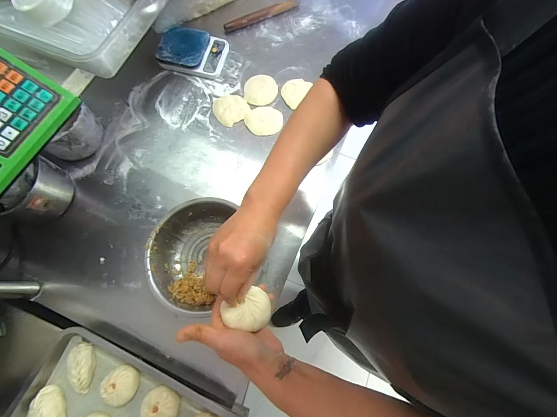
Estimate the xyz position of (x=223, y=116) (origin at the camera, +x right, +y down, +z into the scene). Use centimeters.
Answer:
(-14.9, -25.0, 70.9)

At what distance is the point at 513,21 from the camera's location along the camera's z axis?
0.16 m

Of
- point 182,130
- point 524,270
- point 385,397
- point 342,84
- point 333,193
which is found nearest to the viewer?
point 524,270

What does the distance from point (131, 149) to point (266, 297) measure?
56.5cm

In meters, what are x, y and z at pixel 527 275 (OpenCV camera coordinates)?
(0.144, 0.039, 0.153)

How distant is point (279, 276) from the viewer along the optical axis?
60.9 centimetres

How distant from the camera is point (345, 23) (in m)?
0.80

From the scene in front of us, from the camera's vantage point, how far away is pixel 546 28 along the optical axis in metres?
0.15

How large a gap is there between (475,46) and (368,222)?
0.486 feet

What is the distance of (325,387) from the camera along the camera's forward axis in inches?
12.46

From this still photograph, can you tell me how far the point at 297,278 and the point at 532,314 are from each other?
4.161 feet

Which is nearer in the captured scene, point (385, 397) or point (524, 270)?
point (524, 270)

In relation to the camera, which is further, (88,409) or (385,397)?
(88,409)

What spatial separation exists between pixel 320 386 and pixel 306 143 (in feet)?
0.99

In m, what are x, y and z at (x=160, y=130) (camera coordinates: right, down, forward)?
(-0.315, -0.209, 0.703)

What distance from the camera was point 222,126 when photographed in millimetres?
709

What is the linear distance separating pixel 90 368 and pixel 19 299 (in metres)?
0.22

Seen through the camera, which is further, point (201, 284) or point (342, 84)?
point (201, 284)

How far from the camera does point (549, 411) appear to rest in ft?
0.46

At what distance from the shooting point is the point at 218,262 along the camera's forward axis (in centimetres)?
30.1

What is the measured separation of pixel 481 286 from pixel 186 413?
1.913 feet

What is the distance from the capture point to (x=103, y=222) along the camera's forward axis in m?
0.64

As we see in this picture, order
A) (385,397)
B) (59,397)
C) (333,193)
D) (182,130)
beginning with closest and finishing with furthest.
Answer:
(385,397), (59,397), (182,130), (333,193)
